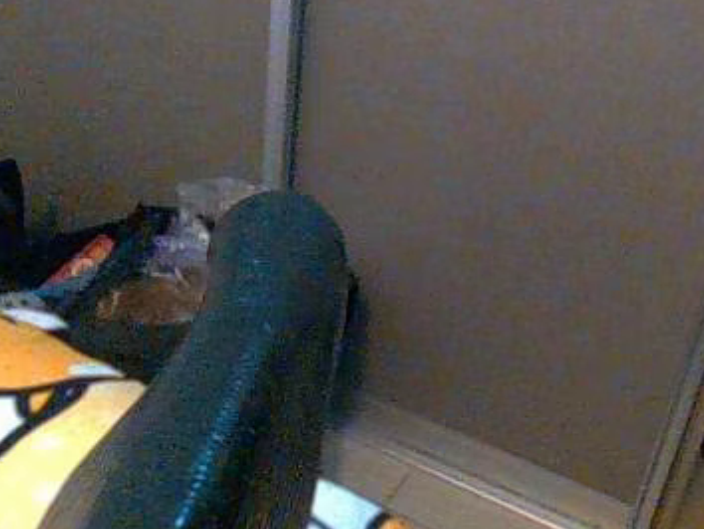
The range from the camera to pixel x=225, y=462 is 2.5 in.
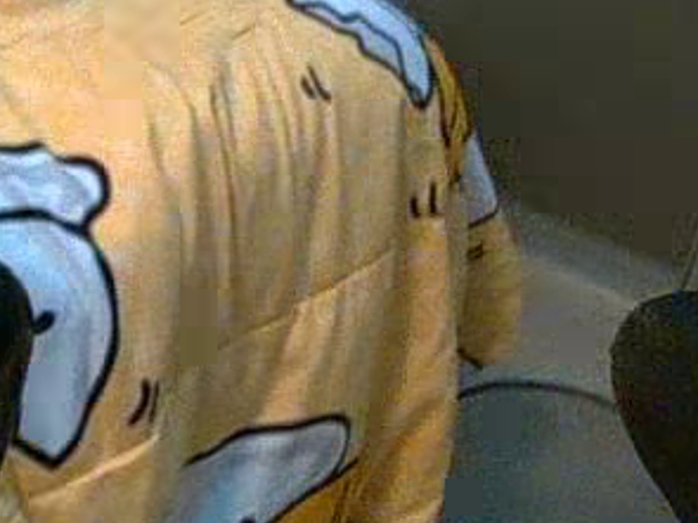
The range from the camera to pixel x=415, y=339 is 25.4 in.
